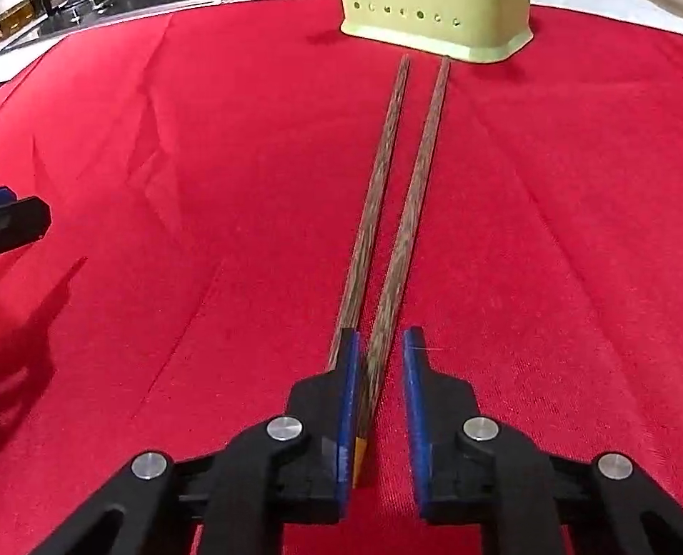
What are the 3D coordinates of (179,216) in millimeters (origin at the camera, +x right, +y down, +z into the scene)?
(-78, -28, 199)

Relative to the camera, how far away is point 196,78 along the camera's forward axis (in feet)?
0.973

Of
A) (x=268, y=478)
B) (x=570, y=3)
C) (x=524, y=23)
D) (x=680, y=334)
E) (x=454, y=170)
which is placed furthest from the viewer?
(x=570, y=3)

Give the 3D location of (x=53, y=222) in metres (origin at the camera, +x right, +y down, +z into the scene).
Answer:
(-0.169, -0.027, 0.216)

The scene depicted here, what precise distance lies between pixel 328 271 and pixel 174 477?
0.107 m

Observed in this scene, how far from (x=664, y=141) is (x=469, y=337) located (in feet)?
0.538

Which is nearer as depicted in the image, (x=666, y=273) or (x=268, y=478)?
(x=268, y=478)

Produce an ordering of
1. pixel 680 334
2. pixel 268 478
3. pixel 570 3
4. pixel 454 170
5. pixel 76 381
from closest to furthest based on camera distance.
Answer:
pixel 268 478, pixel 680 334, pixel 76 381, pixel 454 170, pixel 570 3

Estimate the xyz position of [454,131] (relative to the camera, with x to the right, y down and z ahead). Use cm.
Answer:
(5.6, -7.3, 20.7)

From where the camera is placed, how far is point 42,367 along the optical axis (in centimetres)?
15.6

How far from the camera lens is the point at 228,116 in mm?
249

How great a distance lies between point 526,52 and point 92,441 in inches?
12.94

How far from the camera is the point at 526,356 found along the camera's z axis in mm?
131

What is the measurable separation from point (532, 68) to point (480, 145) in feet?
0.324

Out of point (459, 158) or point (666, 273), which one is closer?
point (666, 273)

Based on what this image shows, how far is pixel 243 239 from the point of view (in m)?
0.183

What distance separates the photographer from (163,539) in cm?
5.8

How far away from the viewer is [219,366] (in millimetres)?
147

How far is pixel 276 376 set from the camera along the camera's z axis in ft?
0.465

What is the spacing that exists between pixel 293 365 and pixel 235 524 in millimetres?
86

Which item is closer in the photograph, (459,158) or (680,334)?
(680,334)

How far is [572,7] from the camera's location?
322 millimetres

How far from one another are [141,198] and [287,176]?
0.082 m
